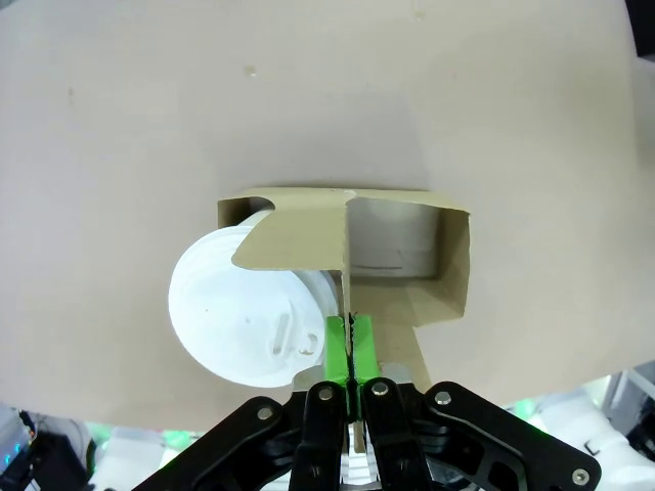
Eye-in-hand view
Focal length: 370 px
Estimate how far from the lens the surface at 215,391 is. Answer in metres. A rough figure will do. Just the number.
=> 0.41
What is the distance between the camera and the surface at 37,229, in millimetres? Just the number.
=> 362
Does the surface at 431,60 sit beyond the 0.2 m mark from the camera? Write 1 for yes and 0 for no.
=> 1
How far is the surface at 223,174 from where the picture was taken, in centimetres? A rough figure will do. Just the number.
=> 35
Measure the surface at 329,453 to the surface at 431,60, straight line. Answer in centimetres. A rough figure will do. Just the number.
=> 36
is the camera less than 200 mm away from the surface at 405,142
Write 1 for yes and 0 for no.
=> 0
